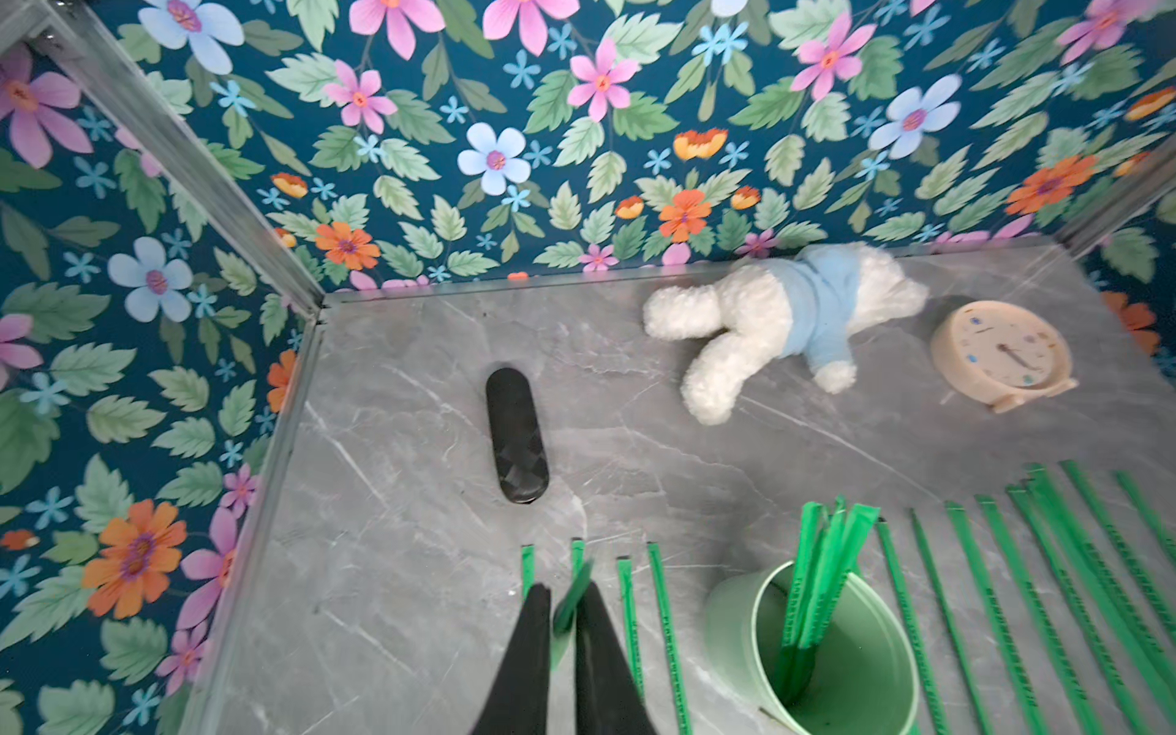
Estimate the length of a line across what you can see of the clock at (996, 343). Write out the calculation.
Physical size ≈ 13.2 cm
Edge pixels: (983, 300), (1017, 406)
Size in the image = √((1017 − 983)² + (406 − 300)²) = 111 px
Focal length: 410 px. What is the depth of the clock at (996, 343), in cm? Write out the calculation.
Distance from the camera = focal length × physical size / size in the image = 410 × 13.2 / 111 = 48.8 cm
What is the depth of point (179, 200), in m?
0.47
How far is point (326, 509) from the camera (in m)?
0.50
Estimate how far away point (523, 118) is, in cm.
46.0
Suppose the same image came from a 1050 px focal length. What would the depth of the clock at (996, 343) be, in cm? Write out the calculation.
Distance from the camera = focal length × physical size / size in the image = 1050 × 13.2 / 111 = 124.9 cm
